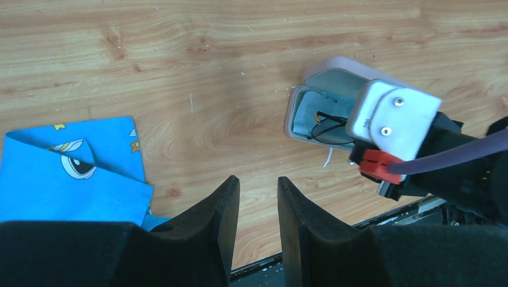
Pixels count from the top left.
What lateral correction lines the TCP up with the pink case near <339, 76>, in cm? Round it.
right by 8
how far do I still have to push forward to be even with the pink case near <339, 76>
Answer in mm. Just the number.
156
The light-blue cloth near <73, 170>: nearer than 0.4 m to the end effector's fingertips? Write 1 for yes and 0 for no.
1
